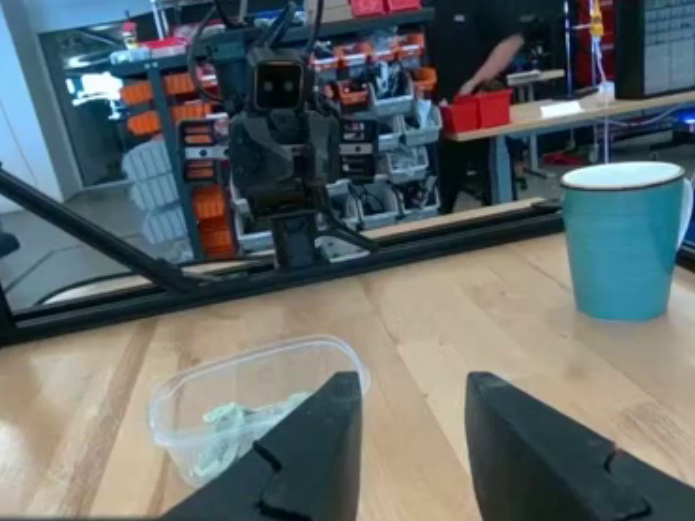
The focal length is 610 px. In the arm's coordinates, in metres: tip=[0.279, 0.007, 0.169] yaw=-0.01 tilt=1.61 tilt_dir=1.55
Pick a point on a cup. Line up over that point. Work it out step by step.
Cup: pixel (630, 197)
Where the gripper would land: below the image
Offset right in the image: about 0.196 m
Offset up in the image: about 0.367 m
Image right, in the arm's axes = (cos(yaw), sin(yaw)) = (cos(-0.01), sin(-0.01)) = (1.000, -0.010)
Image up, in the arm's axes = (-sin(yaw), cos(yaw)) = (0.010, 1.000)
Move = offset right * image right + offset up * image up = 0.196 * (1.000, -0.010) + 0.367 * (0.010, 1.000) = (0.200, 0.365) m
New position = tip + move = (0.279, 0.007) + (0.200, 0.365) = (0.479, 0.372) m
Distance to move = sqrt(0.200^2 + 0.365^2) = 0.416 m
Already lined up (within 0.02 m)? 0.416 >= 0.02, so no
